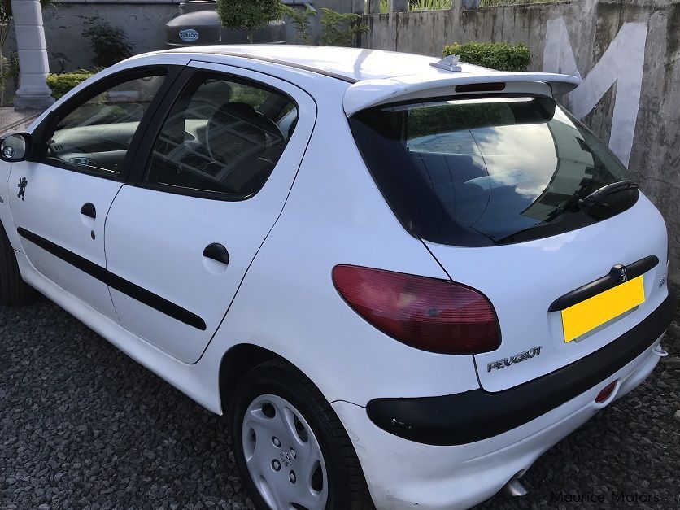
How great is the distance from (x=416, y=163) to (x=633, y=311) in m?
0.92

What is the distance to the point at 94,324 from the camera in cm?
283

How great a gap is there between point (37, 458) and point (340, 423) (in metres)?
1.47

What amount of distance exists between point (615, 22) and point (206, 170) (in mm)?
3629

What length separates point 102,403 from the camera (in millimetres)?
2811

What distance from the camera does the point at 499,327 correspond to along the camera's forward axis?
1604mm

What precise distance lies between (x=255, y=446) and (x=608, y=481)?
1374mm

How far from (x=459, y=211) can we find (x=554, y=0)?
15.6 feet

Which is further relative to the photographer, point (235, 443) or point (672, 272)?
point (672, 272)

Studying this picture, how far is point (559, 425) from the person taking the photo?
5.87 feet

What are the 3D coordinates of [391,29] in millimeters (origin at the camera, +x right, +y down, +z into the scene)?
(807, -3520, 9414)

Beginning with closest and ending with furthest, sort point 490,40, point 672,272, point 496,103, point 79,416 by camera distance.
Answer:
point 496,103
point 79,416
point 672,272
point 490,40

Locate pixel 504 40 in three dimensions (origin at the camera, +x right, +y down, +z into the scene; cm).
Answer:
(173, -226, 634)

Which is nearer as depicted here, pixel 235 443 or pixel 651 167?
pixel 235 443

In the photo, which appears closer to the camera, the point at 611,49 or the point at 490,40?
the point at 611,49

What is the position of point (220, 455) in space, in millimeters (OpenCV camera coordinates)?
(-490, 826, 2479)

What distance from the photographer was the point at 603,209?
6.55 feet

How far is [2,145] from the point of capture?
124 inches

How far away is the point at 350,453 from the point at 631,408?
1740 mm

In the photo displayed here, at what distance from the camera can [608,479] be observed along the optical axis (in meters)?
2.35

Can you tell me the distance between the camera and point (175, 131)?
2.47m

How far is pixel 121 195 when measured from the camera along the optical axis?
251cm

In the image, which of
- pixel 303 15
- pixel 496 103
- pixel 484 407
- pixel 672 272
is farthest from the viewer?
pixel 303 15
